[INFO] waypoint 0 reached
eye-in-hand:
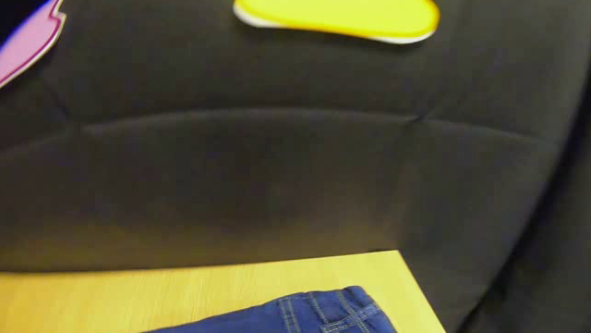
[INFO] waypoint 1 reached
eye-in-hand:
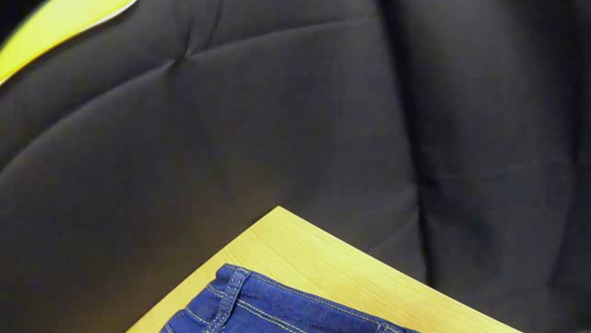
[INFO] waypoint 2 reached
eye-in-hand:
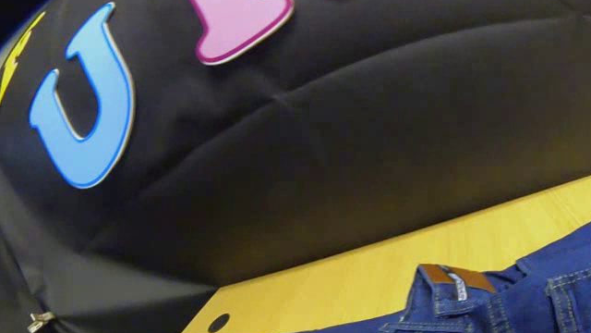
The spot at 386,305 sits 27 cm from the camera.
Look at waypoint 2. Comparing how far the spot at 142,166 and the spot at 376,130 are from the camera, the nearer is the spot at 376,130.
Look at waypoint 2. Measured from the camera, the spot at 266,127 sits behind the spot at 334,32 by 7 cm.
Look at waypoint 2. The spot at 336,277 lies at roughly 37 cm from the camera.
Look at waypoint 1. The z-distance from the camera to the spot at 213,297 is 22 cm.
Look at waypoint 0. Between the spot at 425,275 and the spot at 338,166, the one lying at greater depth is the spot at 425,275.
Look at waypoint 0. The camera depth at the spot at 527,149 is 27 cm.
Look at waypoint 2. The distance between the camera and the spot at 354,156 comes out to 29 cm.
